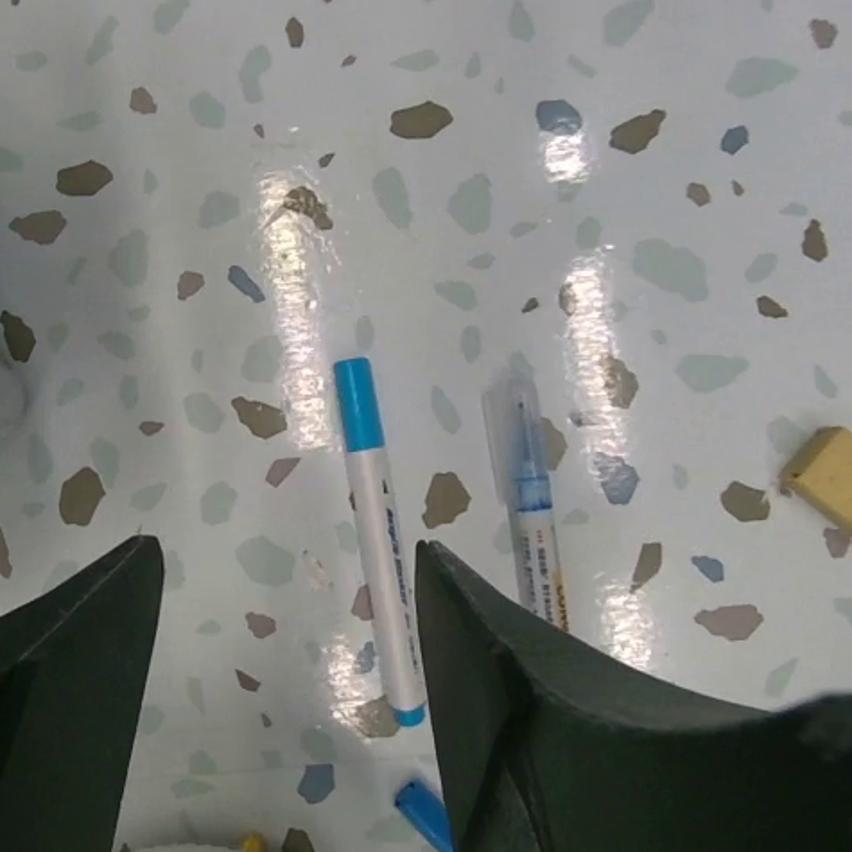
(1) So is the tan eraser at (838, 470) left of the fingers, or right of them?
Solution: right
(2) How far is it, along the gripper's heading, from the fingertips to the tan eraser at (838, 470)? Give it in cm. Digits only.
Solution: 5.2
